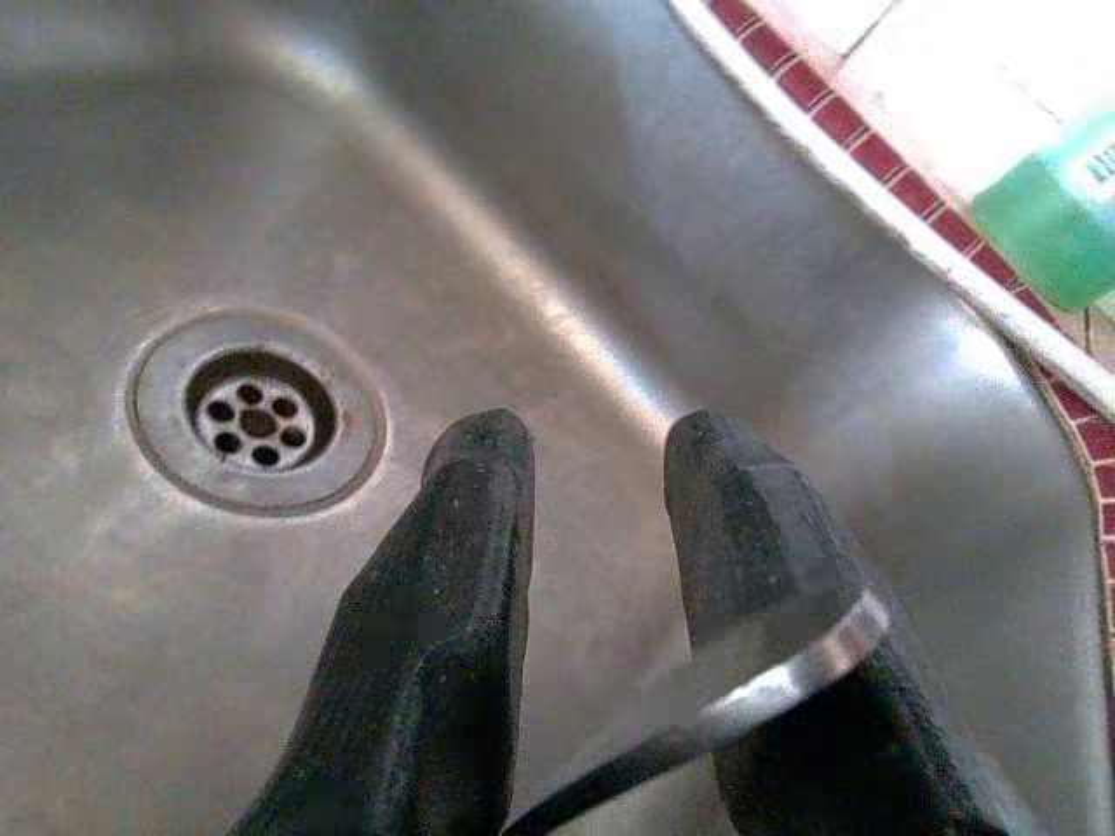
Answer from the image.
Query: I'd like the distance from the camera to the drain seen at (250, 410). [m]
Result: About 0.259 meters.
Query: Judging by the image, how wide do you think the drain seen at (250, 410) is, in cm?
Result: About 8.8 centimeters.
